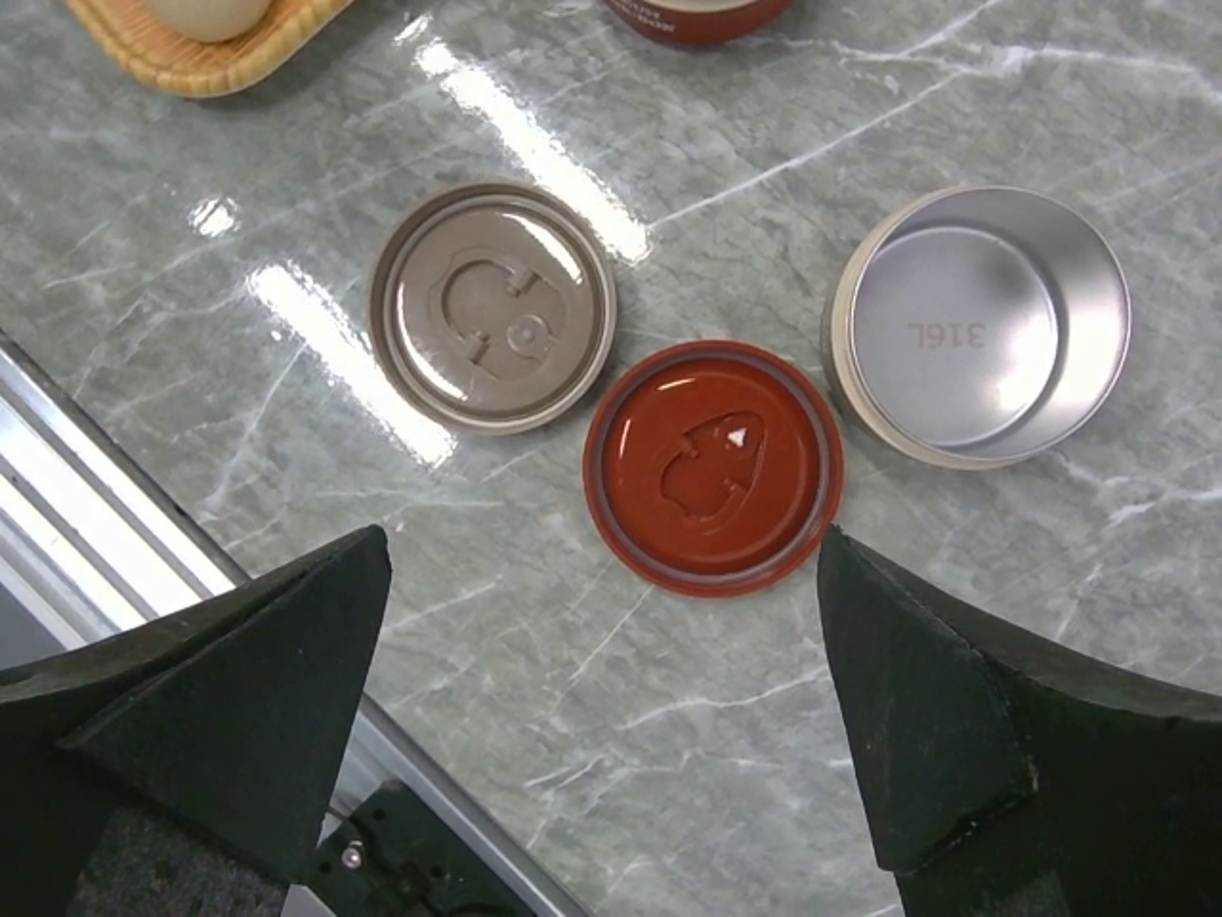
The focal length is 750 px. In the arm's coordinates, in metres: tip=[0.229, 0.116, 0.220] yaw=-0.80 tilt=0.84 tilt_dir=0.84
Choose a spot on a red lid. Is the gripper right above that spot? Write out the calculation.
Red lid: at (711, 465)
Where the gripper would land: (649, 478)
Offset right in the picture: about 0.028 m
Offset up in the picture: about 0.006 m
Picture right, in the arm's axes = (cos(yaw), sin(yaw)) = (cos(-0.80), sin(-0.80)) = (0.697, -0.717)
Picture up, in the arm's axes = (-sin(yaw), cos(yaw)) = (0.717, 0.697)
Move = offset right * picture right + offset up * picture up = 0.028 * (0.697, -0.717) + 0.006 * (0.717, 0.697) = (0.024, -0.016) m
New position = tip + move = (0.229, 0.116) + (0.024, -0.016) = (0.253, 0.100) m
Length of the move = sqrt(0.024^2 + (-0.016)^2) = 0.029 m
Lined up (within 0.02 m)? 0.029 >= 0.02, so no
